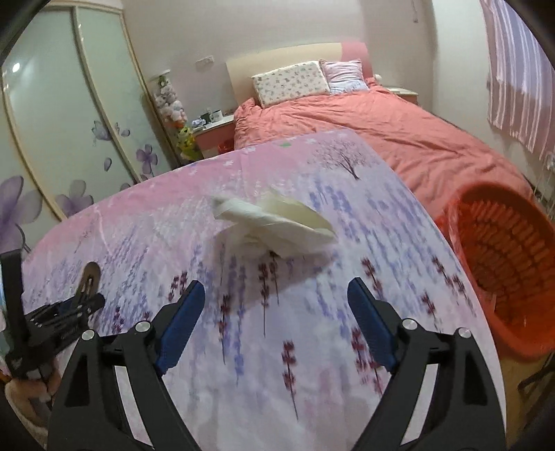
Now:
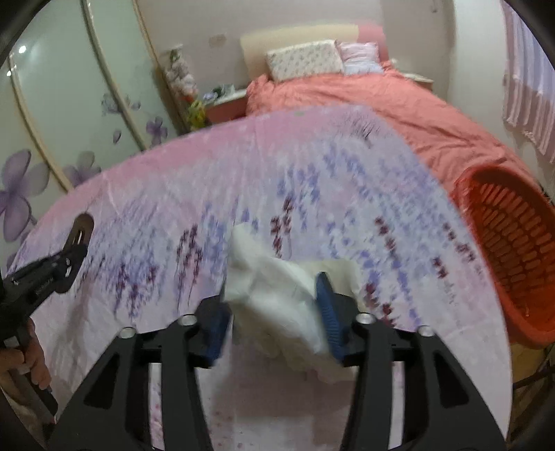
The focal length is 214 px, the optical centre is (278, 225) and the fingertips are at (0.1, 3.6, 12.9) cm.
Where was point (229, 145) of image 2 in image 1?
[216, 182]
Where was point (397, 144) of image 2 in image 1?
[383, 173]
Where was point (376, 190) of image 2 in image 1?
[363, 228]
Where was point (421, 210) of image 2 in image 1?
[409, 244]
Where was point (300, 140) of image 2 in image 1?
[286, 175]
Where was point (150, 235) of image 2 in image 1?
[141, 279]
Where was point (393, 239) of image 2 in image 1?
[380, 280]
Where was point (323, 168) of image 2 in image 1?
[309, 206]
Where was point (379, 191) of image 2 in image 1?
[366, 228]
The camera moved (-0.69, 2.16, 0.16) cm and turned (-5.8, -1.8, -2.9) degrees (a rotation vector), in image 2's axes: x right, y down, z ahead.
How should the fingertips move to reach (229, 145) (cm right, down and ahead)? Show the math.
Match in image 1: (216, 182)
Lens distortion: too large to triangulate
Estimated depth: about 31.9 cm
Right of the camera: about -7.8 cm
Down from the camera: about -12.7 cm
From the fingertips = (right, down, depth) - fingertips = (-7.8, -12.7, 31.9) - (0.1, 3.6, 12.9) = (-7.9, -16.3, 19.0) cm
Would closing now pinch that exact spot? no
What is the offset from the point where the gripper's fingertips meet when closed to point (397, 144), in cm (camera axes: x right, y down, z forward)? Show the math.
Match in image 1: (383, 173)
Lens distortion: too large to triangulate
Estimated depth: about 24.1 cm
Right of the camera: about 16.0 cm
Down from the camera: about -10.8 cm
From the fingertips = (right, down, depth) - fingertips = (16.0, -10.8, 24.1) - (0.1, 3.6, 12.9) = (15.9, -14.4, 11.2) cm
Would closing now pinch that exact spot? no
